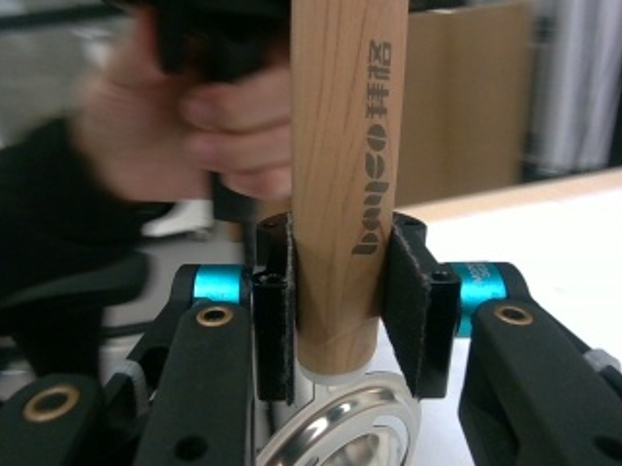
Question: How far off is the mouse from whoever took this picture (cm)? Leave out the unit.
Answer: not in view

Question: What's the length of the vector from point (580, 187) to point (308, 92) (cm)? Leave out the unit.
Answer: 63.4

